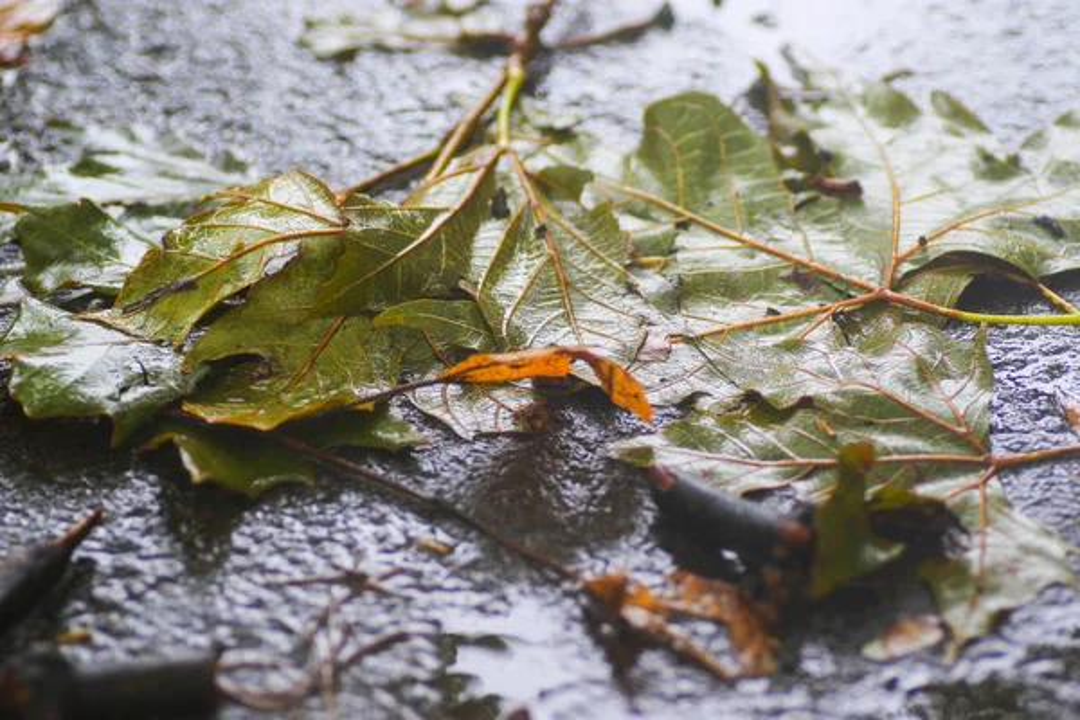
<question>What is the Euclidean distance between the leaf stem at pixel [465, 128] and the orange leaf at pixel [553, 369], in mm?</question>
<answer>approximately 140mm</answer>
<question>Which one is less deep in the scene, the leaf stem at pixel [465, 128] or the green maple leaf at pixel [272, 456]?</question>
<answer>the green maple leaf</answer>
<question>Depth of the orange leaf at pixel [553, 369] from the viewer, in mm?</question>
<answer>approximately 324mm</answer>
<question>What's the distance to the green leaf with dark spots at pixel [224, 254] from the camera position, in mm?</question>
<answer>approximately 349mm</answer>
